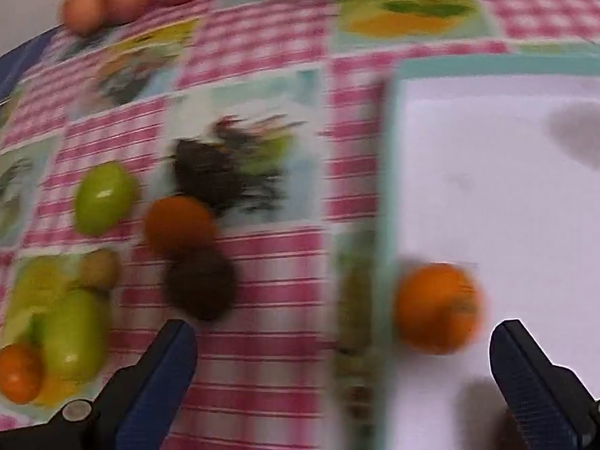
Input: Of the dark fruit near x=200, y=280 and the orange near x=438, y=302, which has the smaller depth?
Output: orange
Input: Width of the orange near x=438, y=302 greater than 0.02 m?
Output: yes
